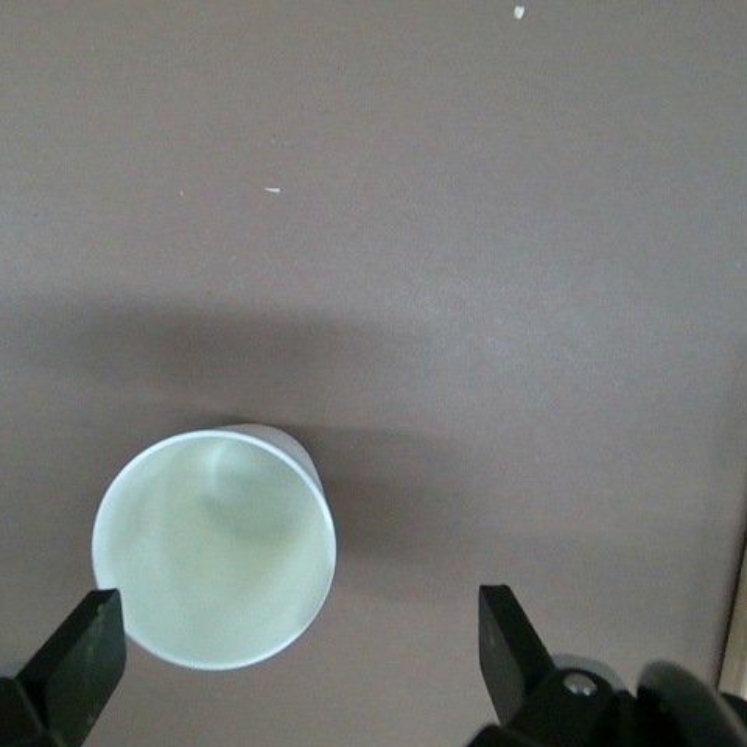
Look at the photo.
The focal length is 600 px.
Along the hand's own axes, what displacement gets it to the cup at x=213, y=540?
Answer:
Left 0.042 meters, down 0.021 meters, forward 0.092 meters
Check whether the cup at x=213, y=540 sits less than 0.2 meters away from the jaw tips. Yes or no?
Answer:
Yes
